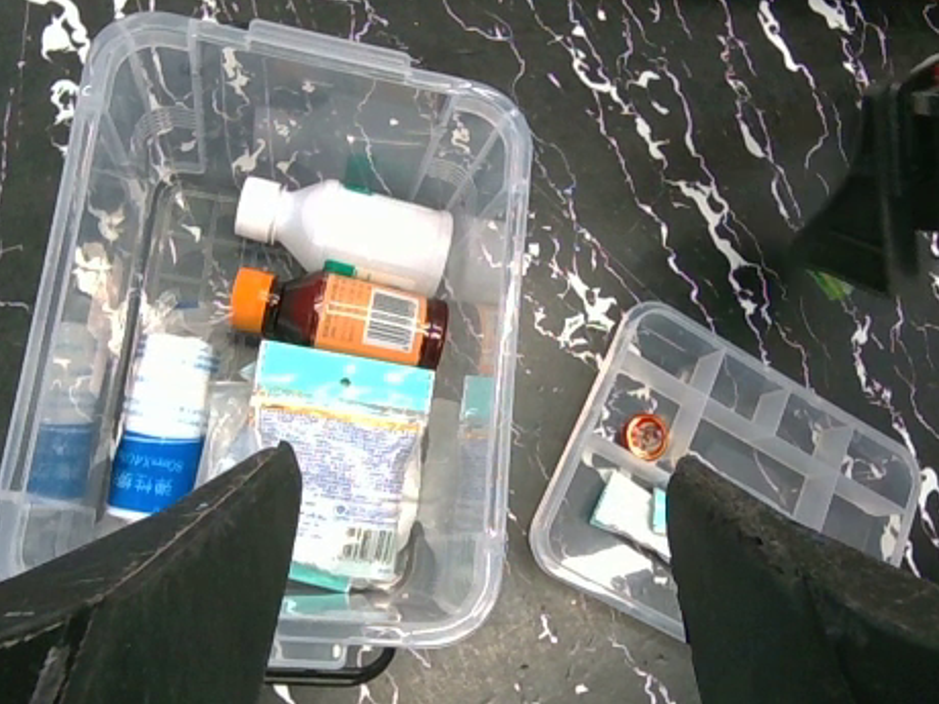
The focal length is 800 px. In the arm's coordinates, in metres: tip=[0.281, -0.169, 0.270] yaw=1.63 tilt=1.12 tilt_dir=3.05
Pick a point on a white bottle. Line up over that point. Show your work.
White bottle: at (394, 241)
Spot straight below the gripper: (336, 519)
Offset right in the image ≈ 0.020 m
Offset up in the image ≈ 0.128 m
Image right, in the arm's axes = (cos(yaw), sin(yaw)) = (cos(1.63), sin(1.63)) = (-0.059, 0.998)
Image up, in the arm's axes = (-sin(yaw), cos(yaw)) = (-0.998, -0.059)
Move = offset right × image right + offset up × image up = 0.020 × (-0.059, 0.998) + 0.128 × (-0.998, -0.059) = (-0.129, 0.012) m
Goal = tip + move = (0.281, -0.169) + (-0.129, 0.012) = (0.152, -0.157) m
Distance to move = √((-0.129)² + 0.012²) = 0.130 m
Lined up before the move (within 0.02 m)? 0.130 ≥ 0.02, so no
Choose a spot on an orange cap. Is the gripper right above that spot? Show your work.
Orange cap: at (250, 294)
Spot straight below the gripper: (336, 519)
Offset right in the image ≈ -0.043 m
Offset up in the image ≈ 0.099 m
Image right, in the arm's axes = (cos(yaw), sin(yaw)) = (cos(1.63), sin(1.63)) = (-0.059, 0.998)
Image up, in the arm's axes = (-sin(yaw), cos(yaw)) = (-0.998, -0.059)
Move = offset right × image right + offset up × image up = -0.043 × (-0.059, 0.998) + 0.099 × (-0.998, -0.059) = (-0.096, -0.049) m
Goal = tip + move = (0.281, -0.169) + (-0.096, -0.049) = (0.185, -0.218) m
Distance to move = √((-0.096)² + (-0.049)²) = 0.108 m
Lined up (within 0.02 m)? 0.108 ≥ 0.02, so no
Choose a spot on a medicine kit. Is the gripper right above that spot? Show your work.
Medicine kit: at (282, 262)
Spot straight below the gripper: (336, 519)
Offset right in the image ≈ -0.028 m
Offset up in the image ≈ 0.129 m
Image right, in the arm's axes = (cos(yaw), sin(yaw)) = (cos(1.63), sin(1.63)) = (-0.059, 0.998)
Image up, in the arm's axes = (-sin(yaw), cos(yaw)) = (-0.998, -0.059)
Move = offset right × image right + offset up × image up = -0.028 × (-0.059, 0.998) + 0.129 × (-0.998, -0.059) = (-0.127, -0.036) m
Goal = tip + move = (0.281, -0.169) + (-0.127, -0.036) = (0.154, -0.205) m
Distance to move = √((-0.127)² + (-0.036)²) = 0.132 m
Lined up (within 0.02 m)? 0.132 ≥ 0.02, so no
